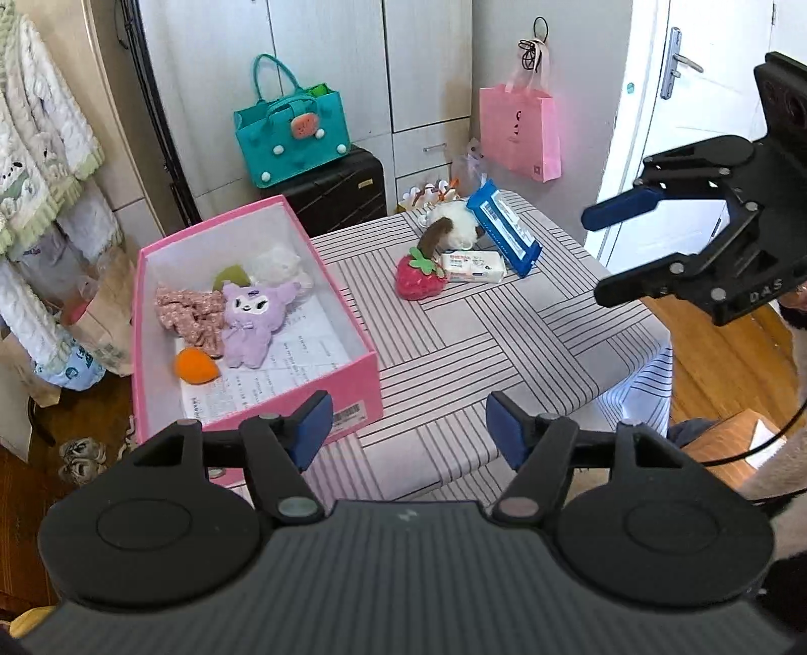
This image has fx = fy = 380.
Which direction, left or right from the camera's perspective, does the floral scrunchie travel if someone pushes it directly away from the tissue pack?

Left

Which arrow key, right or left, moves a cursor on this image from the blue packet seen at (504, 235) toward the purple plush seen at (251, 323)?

Left

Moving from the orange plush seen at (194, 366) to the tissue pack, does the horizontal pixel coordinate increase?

Yes

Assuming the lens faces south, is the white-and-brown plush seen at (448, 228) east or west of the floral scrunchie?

West

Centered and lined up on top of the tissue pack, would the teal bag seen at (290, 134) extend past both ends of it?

Yes

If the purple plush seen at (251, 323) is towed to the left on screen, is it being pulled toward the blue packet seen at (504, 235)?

No

